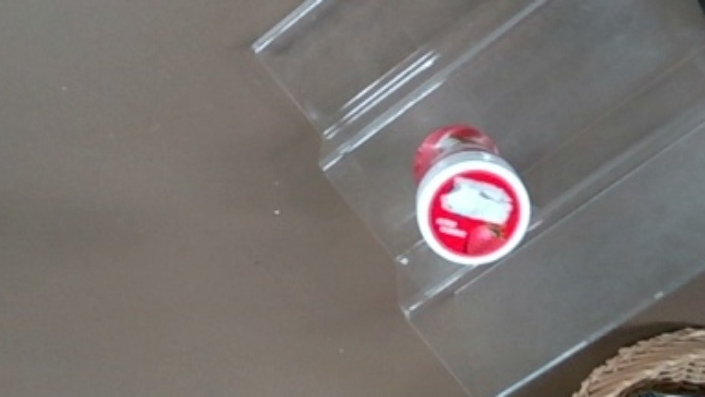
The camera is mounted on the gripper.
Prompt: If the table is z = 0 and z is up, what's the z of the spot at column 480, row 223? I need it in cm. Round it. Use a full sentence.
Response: Relative to the table, the height of the spot at column 480, row 223 is 17 cm.

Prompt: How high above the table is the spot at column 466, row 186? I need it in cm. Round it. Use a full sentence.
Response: Relative to the table, the height of the spot at column 466, row 186 is 17 cm.

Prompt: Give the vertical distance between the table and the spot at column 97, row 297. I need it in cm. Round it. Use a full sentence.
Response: Relative to the table, the height of the spot at column 97, row 297 is 0 cm.

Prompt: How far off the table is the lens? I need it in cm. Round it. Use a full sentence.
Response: The lens's height over the table is 50 cm.

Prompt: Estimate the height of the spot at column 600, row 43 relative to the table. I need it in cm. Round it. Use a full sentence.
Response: The spot at column 600, row 43 is 8 cm above the table.

